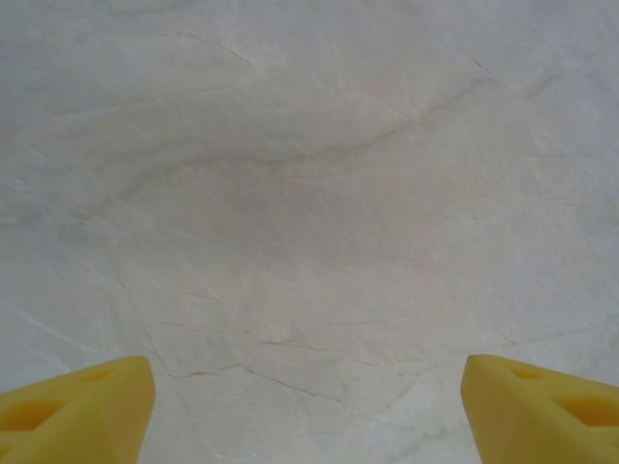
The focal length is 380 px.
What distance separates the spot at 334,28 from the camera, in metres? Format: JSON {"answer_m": 0.255}
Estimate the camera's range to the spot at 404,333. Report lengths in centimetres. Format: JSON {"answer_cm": 22.1}
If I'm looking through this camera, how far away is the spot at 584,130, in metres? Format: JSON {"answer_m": 0.272}
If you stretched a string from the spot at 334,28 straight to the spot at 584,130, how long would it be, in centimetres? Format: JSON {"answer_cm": 19.5}
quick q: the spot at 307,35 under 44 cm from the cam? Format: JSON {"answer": true}
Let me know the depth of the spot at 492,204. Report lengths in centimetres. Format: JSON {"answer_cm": 24.8}
